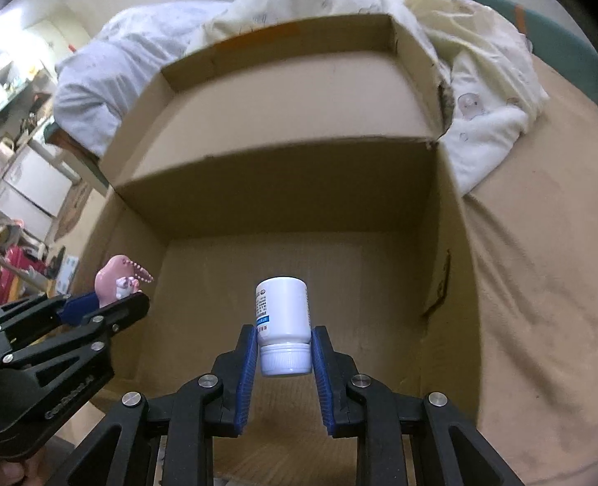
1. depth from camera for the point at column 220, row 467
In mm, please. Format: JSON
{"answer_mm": 144}
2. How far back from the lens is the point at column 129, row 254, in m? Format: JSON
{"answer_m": 0.221}
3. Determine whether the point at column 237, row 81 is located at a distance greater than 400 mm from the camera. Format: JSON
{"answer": false}
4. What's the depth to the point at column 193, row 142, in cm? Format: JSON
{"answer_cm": 18.7}
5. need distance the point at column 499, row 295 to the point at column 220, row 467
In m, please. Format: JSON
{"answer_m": 0.279}
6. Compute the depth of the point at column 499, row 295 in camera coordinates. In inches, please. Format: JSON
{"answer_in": 6.4}
